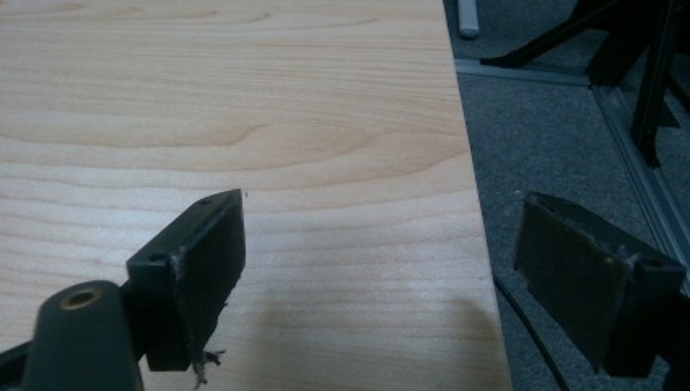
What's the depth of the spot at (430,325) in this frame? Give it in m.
0.113 m.

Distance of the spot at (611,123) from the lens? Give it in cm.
105.0 cm.

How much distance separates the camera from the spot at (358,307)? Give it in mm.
116 mm.

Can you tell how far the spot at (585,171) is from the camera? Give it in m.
0.939 m.

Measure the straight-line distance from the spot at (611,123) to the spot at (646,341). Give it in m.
1.258 m.

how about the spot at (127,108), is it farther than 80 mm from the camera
Yes.

